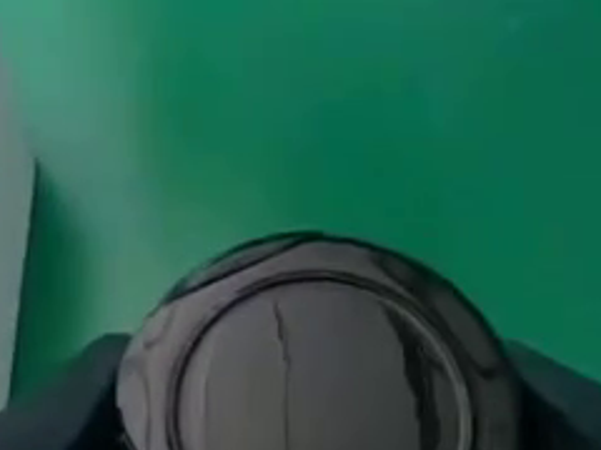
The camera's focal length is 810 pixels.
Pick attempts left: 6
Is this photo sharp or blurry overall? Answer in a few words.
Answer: Blurry and soft
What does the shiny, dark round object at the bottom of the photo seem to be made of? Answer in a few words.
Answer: Glossy plastic or metal
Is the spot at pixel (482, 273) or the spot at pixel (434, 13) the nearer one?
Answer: The spot at pixel (482, 273) is nearer the lens.
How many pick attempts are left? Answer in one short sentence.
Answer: There are 6 pick attempts left.
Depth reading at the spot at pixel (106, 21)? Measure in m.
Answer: Roughly 0.254 m.
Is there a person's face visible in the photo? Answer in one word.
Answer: No
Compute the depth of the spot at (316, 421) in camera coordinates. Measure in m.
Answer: Roughly 0.084 m from the viewpoint.
